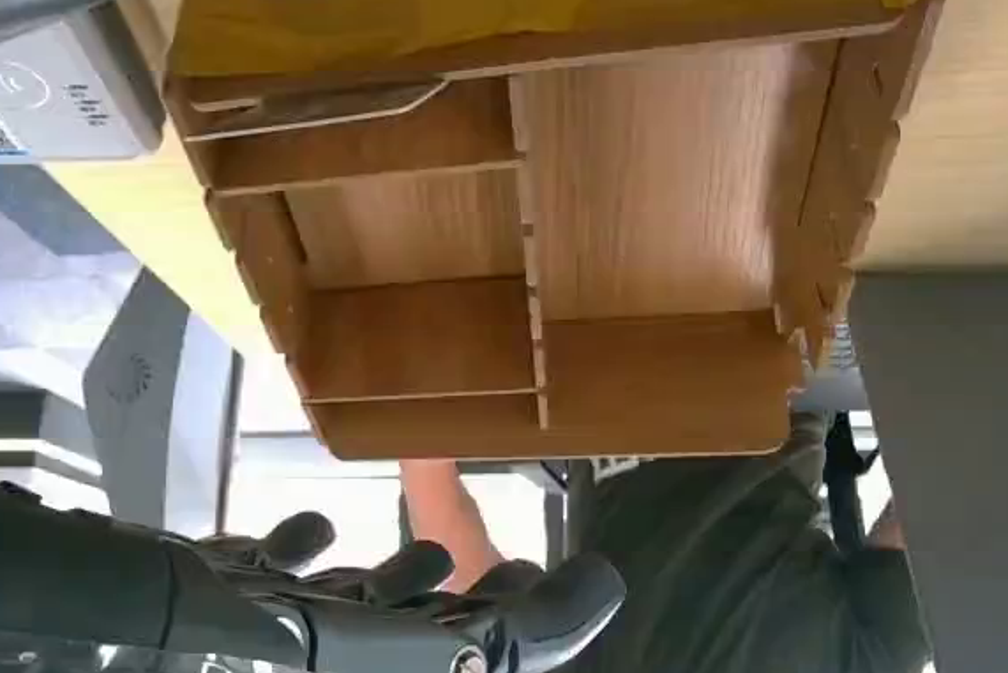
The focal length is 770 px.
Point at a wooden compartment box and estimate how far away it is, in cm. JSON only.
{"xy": [447, 294], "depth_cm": 31.7}
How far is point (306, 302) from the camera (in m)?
0.319
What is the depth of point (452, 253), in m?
0.308
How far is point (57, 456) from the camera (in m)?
3.224
